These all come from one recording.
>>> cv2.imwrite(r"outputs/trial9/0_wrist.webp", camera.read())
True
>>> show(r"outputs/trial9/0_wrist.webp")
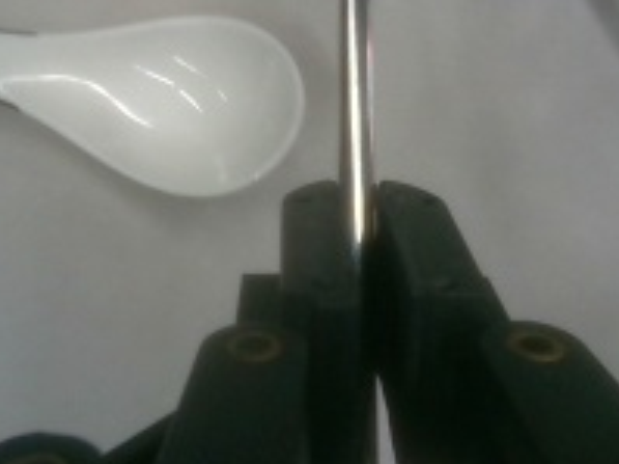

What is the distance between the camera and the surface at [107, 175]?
The camera sees the surface at [107, 175] at a depth of 16.8 cm.
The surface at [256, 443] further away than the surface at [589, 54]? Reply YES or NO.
NO
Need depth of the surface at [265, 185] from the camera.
Relative to the camera, the surface at [265, 185] sits at a depth of 17.0 cm.
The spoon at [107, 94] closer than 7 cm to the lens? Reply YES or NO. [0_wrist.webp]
NO
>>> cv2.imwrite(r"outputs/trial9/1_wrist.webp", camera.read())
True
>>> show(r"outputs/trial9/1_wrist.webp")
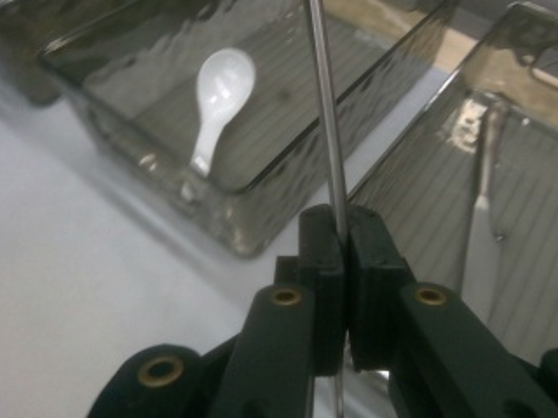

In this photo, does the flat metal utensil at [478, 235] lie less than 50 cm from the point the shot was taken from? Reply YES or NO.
YES
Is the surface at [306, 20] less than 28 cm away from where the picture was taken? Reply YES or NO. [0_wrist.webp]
YES
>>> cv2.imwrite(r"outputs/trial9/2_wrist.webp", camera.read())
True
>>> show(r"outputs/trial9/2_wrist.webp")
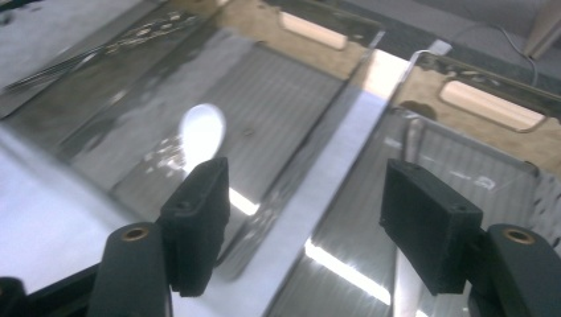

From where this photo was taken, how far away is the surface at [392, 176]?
The depth of the surface at [392, 176] is 9.5 cm.
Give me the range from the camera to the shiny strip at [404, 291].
The shiny strip at [404, 291] is at a depth of 22.4 cm.
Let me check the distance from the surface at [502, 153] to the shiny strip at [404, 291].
The surface at [502, 153] and the shiny strip at [404, 291] sit about 17.6 cm from each other.
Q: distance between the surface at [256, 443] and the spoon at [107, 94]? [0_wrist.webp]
Measured in 3D, the distance from the surface at [256, 443] to the spoon at [107, 94] is 12.1 cm.
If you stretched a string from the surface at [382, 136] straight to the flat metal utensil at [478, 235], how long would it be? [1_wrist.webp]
The estimated distance from the flat metal utensil at [478, 235] to the surface at [382, 136] is 10.1 cm.
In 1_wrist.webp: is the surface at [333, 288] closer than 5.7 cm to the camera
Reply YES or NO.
NO
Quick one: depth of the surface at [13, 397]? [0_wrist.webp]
From the lens, the surface at [13, 397] is about 16.5 cm away.
